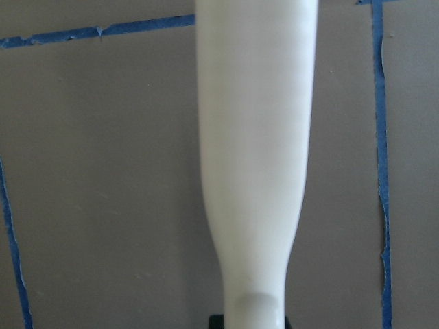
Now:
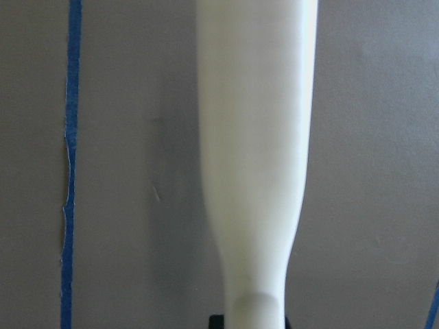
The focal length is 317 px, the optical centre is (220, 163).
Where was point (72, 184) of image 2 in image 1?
[387, 233]
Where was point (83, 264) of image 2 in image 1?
[400, 302]
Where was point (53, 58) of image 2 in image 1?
[365, 135]
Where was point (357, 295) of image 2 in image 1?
out of view
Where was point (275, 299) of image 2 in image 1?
moved
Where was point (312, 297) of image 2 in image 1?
out of view
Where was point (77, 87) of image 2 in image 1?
[385, 153]
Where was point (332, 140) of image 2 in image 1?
out of view
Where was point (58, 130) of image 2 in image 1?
[373, 191]
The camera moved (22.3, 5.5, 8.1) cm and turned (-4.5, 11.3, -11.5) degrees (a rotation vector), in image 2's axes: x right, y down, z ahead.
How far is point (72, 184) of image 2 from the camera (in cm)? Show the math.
Same point in image 1: (387, 233)
Lens distortion: small
With the camera's turn undone = (387, 233) rotated by (4.5, -11.3, 11.5) degrees = (299, 226)
Shift in x = 299 - 72 = 227 px
Pixels from centre = 299 - 220 = 79 px
Depth = (focal length · move right - pixels from centre · move ahead) / shift = (317 · 22.3 - 79 · 8.1) / 227 = (7069.1 - 639.9) / 227 = 6429.2 / 227 = 28.3 cm
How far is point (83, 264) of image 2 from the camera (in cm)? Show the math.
Same point in image 1: (400, 302)
Lens distortion: small
With the camera's turn undone = (400, 302) rotated by (4.5, -11.3, 11.5) degrees = (296, 288)
Shift in x = 296 - 83 = 213 px
Pixels from centre = 296 - 220 = 76 px
Depth = (focal length · move right - pixels from centre · move ahead) / shift = (317 · 22.3 - 76 · 8.1) / 213 = (7069.1 - 615.6) / 213 = 6453.5 / 213 = 30.3 cm
